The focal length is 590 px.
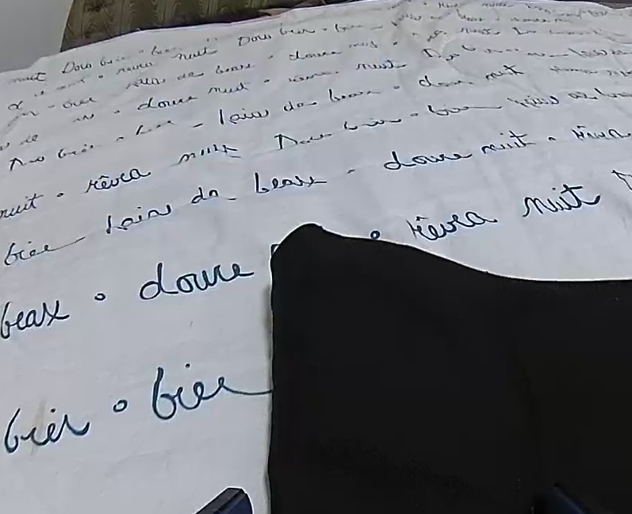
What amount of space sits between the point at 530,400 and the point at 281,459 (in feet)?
0.236

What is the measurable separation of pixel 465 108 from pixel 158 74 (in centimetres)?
29.0

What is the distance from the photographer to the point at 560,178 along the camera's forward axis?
288 mm

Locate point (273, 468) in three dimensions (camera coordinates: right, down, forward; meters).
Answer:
(-0.013, 0.057, 0.154)

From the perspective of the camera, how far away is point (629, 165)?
29.7 centimetres

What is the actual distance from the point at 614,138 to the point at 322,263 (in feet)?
0.729

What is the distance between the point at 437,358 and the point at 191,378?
8.3 cm

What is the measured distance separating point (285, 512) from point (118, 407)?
78mm

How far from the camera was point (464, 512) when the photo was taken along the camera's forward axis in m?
0.132

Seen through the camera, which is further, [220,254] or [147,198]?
[147,198]

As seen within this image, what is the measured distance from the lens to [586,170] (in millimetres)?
293

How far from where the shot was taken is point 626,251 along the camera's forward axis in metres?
0.230

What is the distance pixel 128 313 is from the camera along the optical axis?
231 mm

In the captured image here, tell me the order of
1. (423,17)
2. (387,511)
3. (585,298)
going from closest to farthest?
(387,511) < (585,298) < (423,17)

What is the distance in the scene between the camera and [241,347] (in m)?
0.207

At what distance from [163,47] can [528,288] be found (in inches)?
20.43

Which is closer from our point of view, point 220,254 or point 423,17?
point 220,254

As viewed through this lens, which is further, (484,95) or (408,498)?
(484,95)

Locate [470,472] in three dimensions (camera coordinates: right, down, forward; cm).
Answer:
(3.9, 5.4, 14.0)

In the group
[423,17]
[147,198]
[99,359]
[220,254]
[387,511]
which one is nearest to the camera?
[387,511]

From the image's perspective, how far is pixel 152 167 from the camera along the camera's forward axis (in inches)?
13.76

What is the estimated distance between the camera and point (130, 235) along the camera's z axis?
282 mm

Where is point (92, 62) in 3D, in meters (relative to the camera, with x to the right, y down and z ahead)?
(-0.244, -0.216, 0.590)
